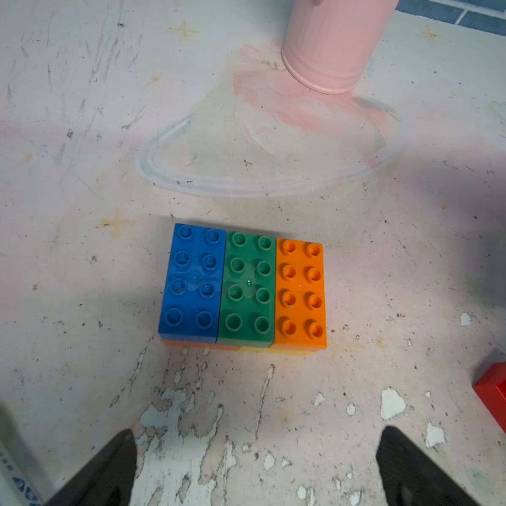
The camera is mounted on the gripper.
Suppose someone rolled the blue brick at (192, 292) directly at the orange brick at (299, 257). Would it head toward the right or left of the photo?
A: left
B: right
B

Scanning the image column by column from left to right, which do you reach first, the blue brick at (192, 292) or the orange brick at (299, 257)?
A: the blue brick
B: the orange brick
A

